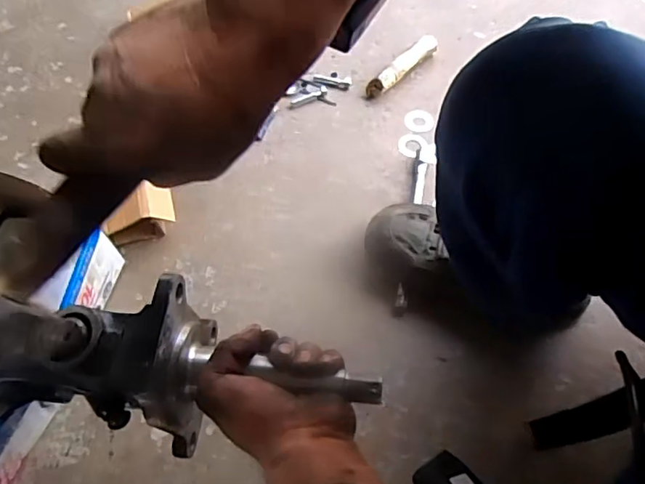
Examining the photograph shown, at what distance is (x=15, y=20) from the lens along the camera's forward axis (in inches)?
36.67

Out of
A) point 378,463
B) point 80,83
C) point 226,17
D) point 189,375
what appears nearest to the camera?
point 226,17

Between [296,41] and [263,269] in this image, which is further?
[263,269]

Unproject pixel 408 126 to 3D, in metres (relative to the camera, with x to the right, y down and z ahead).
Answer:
(0.129, -0.172, 0.833)

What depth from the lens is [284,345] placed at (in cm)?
39.0

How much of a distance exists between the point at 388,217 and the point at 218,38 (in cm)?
42.6

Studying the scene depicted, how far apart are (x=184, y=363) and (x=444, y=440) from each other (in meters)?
0.321

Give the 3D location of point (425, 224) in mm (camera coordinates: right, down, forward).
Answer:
(123, -20, 666)

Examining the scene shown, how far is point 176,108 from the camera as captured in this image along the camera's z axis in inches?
10.28

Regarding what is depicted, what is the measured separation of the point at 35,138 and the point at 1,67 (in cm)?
17.2

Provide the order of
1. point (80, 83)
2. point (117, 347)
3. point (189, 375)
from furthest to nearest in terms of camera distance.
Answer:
point (80, 83) > point (189, 375) > point (117, 347)

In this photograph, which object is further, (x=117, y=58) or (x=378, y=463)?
(x=378, y=463)

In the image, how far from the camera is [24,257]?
0.273m

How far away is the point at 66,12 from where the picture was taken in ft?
3.131

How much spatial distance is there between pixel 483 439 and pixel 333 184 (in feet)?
1.226

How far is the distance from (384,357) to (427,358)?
49 mm

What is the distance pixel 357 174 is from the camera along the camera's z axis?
78.2 centimetres

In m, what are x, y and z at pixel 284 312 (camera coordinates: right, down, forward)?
(-0.046, 0.086, 0.673)

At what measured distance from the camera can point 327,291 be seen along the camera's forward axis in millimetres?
681

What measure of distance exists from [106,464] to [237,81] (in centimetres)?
47.4

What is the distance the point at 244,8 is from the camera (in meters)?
0.258

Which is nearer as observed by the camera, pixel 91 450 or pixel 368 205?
pixel 91 450

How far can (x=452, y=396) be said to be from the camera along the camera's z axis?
2.016 feet
